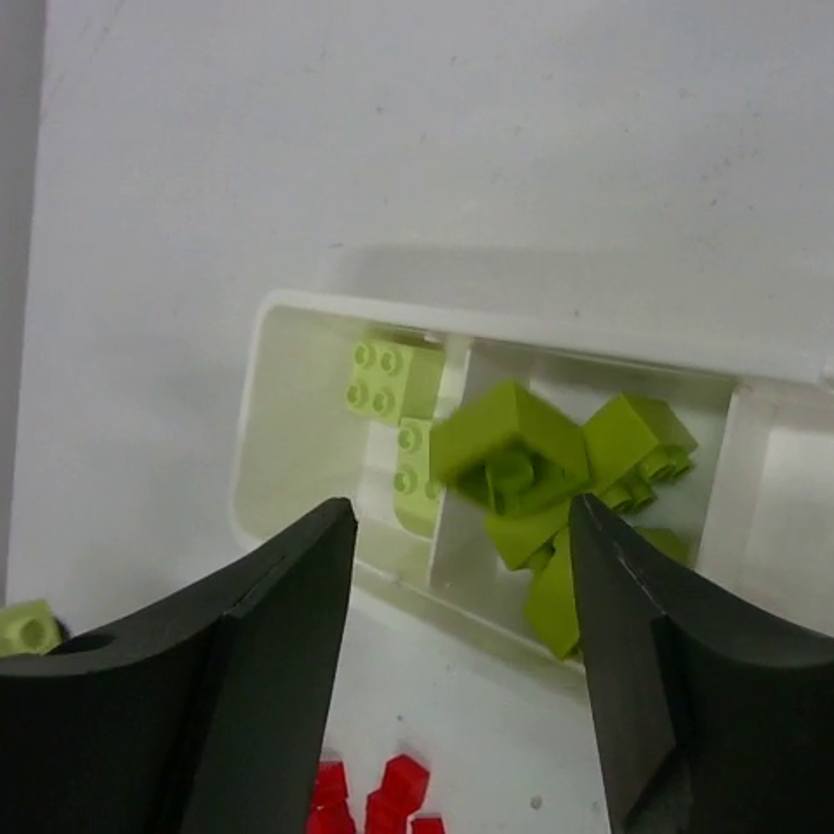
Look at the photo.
Prompt: Which object has the smaller footprint in reality, the red lego seen at (405, 777) or the lime-green lego seen at (395, 377)?
Response: the red lego

Prompt: As seen in the frame, should the lime-green lego seen at (395, 377) be carried up or down to reach the red lego seen at (405, 777)?
Response: down

Prompt: what move in the camera's directions, left/right, up/down and forward/back, gets the small green lego seen at (509, 452) to where the red lego seen at (405, 777) is? A rough figure will do.
Response: 39 mm left, 133 mm down, 69 mm forward

